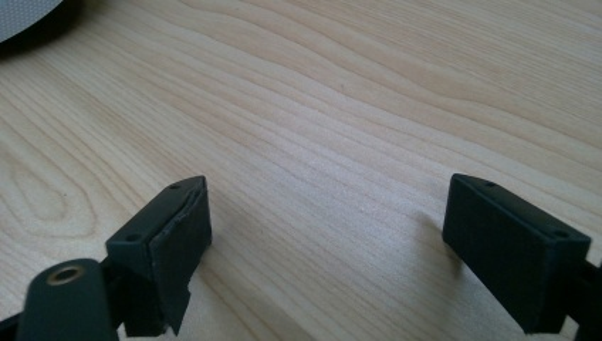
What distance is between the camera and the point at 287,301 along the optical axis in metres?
0.09

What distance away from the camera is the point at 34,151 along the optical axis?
0.386ft

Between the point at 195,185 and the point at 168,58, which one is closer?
the point at 195,185

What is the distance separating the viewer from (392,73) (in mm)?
138

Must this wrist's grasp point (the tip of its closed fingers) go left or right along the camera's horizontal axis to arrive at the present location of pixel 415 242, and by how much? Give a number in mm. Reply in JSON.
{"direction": "right", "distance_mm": 29}

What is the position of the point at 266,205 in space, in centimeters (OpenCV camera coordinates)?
(-1.2, 1.2, 10.7)

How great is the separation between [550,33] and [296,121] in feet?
0.44

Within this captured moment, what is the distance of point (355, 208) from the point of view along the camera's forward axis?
10.7 centimetres

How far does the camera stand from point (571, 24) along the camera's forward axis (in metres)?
0.15

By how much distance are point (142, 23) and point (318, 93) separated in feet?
0.33

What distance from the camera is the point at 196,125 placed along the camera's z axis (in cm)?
12.4

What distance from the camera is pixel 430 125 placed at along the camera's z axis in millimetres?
124

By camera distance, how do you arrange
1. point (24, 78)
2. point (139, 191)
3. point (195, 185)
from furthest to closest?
point (24, 78)
point (139, 191)
point (195, 185)

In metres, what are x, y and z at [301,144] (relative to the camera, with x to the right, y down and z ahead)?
(0.000, -0.010, 0.119)

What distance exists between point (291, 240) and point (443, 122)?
0.255ft

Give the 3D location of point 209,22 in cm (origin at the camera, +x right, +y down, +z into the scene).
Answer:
(-4.6, -7.5, 15.6)

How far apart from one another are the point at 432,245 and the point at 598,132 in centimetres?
8.7

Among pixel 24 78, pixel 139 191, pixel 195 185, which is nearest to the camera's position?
pixel 195 185

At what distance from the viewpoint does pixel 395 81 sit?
136mm

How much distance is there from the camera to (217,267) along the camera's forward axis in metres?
0.10

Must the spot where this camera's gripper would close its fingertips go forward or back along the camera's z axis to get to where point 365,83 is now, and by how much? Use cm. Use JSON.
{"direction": "forward", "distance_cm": 2.3}

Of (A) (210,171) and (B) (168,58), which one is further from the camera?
(B) (168,58)

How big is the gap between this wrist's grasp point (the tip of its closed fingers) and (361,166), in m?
0.02

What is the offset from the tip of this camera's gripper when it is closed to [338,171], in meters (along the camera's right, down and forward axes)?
(0.005, -0.006, 0.001)

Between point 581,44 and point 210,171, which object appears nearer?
point 210,171

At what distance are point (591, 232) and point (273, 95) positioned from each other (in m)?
0.12
